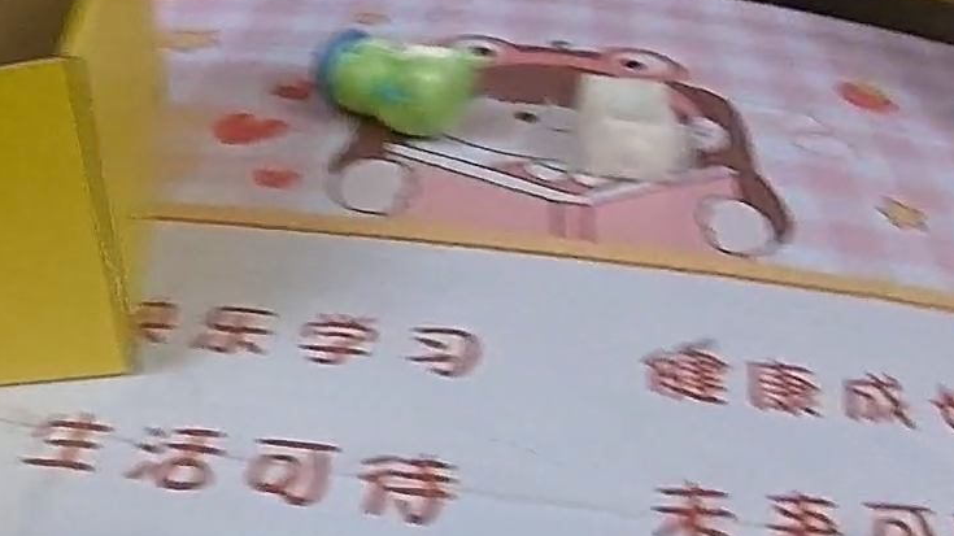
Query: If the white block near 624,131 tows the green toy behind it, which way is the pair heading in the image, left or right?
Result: Right
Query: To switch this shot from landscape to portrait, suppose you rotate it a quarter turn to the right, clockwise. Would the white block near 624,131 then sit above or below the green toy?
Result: Below
